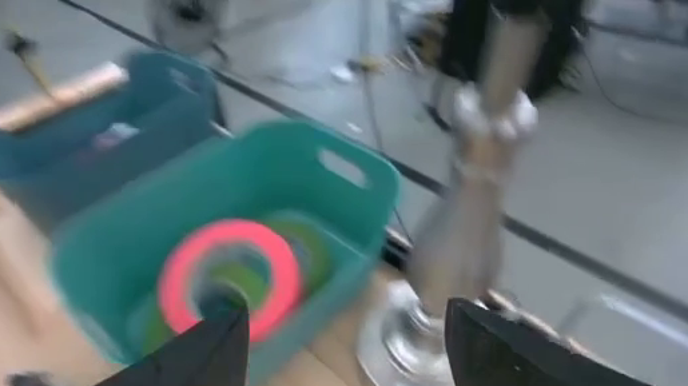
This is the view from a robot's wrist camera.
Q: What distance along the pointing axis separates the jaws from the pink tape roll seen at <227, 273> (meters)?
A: 0.268
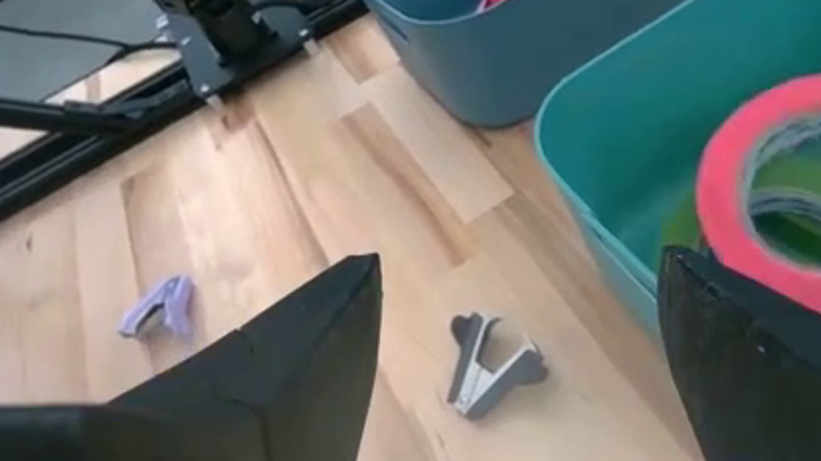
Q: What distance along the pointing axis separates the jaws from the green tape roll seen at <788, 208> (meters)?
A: 0.212
